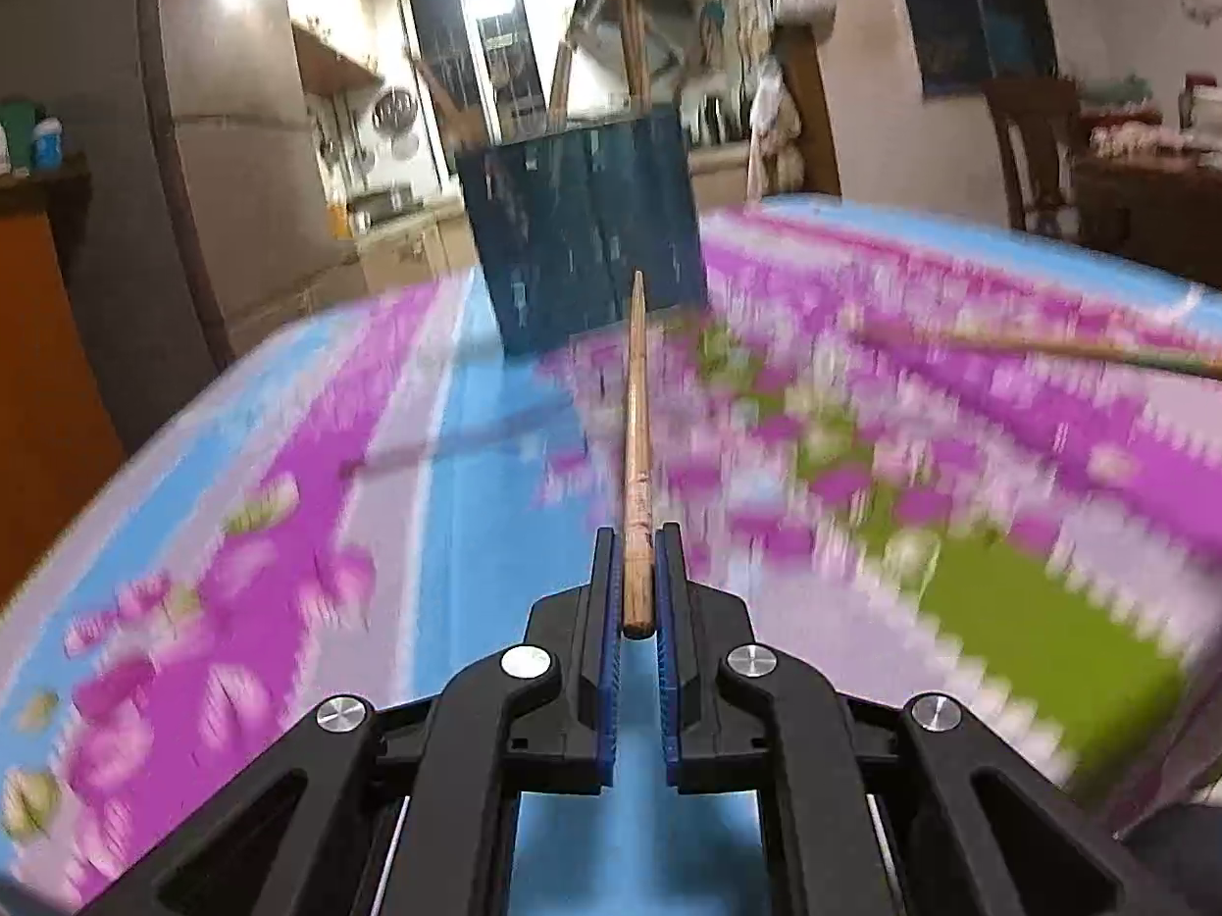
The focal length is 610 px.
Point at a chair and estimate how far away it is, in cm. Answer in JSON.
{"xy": [1029, 148], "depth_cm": 158.1}
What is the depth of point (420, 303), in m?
0.653
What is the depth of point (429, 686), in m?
0.143
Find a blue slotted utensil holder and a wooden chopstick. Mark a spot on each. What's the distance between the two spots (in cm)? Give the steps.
Blue slotted utensil holder: at (583, 232), depth ≈ 35.9 cm
Wooden chopstick: at (636, 442), depth ≈ 16.5 cm
Gap across the image ≈ 11.3 cm
Depth gap = 35.9 − 16.5 = 19.4 cm
Straight-line distance = √(gap across the image² + depth gap²) = √(11.3² + 19.4²) = 22.5 cm
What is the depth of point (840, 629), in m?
0.137
